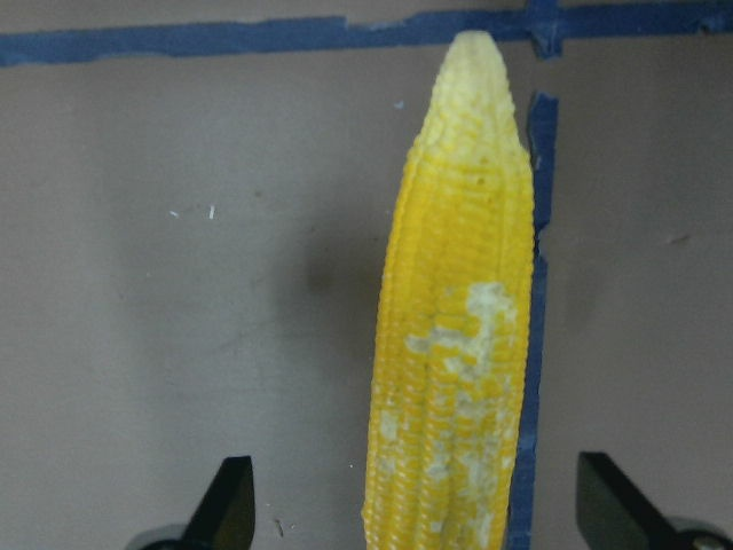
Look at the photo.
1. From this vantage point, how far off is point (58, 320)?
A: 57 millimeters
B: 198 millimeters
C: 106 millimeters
B
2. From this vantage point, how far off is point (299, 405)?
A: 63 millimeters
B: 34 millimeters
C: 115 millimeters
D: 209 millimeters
D
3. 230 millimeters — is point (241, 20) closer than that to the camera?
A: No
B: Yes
B
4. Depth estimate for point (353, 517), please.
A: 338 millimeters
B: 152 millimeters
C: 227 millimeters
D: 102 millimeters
C
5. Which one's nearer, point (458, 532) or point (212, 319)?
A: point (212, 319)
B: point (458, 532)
B
